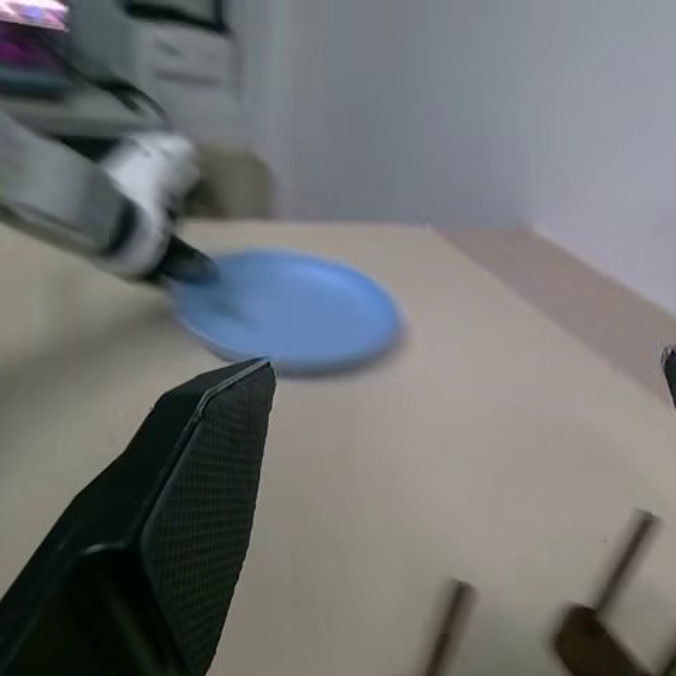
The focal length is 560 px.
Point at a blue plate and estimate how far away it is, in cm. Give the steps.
Location: (245, 321)
Opposite edges: (177, 284), (397, 340)
Span in the image = sqrt((397 - 177)^2 + (340 - 284)^2) = 227 px
Actual span: about 19.6 cm
Distance = focal length * actual span / span in the image = 560 * 19.6 / 227 = 48.4 cm
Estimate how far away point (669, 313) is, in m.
0.695
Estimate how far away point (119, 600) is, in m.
0.057
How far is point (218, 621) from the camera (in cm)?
7.3
